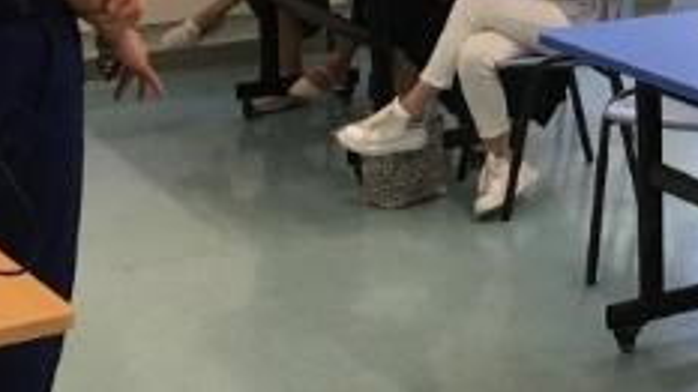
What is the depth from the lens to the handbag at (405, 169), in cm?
446.1
